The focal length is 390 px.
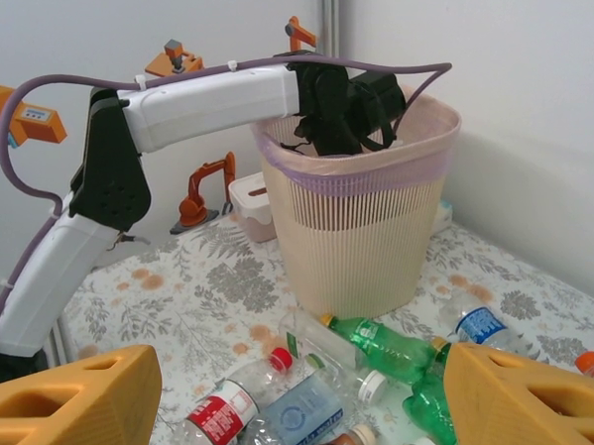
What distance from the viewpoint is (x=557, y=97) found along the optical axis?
0.593 meters

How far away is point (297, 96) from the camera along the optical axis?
423 millimetres

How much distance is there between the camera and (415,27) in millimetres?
759

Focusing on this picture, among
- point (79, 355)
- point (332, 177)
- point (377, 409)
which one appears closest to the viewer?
point (332, 177)

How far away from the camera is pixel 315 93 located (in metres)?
0.425

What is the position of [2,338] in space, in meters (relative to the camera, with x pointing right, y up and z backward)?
(-0.321, -0.126, -0.425)

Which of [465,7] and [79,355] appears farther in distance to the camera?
[465,7]

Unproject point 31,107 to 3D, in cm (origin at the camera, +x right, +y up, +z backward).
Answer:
(-43.7, 18.9, -64.0)

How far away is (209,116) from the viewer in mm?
398

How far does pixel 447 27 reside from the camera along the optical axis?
0.701m

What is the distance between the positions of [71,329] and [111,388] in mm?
676

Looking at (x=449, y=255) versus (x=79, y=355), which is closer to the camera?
(x=79, y=355)

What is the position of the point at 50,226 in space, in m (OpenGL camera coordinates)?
(-0.262, -0.004, -0.414)

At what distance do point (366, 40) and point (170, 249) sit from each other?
2.072 feet

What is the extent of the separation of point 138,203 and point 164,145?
0.215 feet

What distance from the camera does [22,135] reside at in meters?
0.651

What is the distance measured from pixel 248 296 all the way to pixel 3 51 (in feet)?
1.758

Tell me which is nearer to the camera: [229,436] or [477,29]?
[229,436]

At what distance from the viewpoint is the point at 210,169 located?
35.02 inches

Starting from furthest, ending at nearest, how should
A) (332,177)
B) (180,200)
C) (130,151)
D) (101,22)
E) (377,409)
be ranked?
1. (180,200)
2. (101,22)
3. (377,409)
4. (332,177)
5. (130,151)

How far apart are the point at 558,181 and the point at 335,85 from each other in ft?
1.481

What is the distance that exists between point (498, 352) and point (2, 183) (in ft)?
2.636

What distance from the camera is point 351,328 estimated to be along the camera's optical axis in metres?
0.534
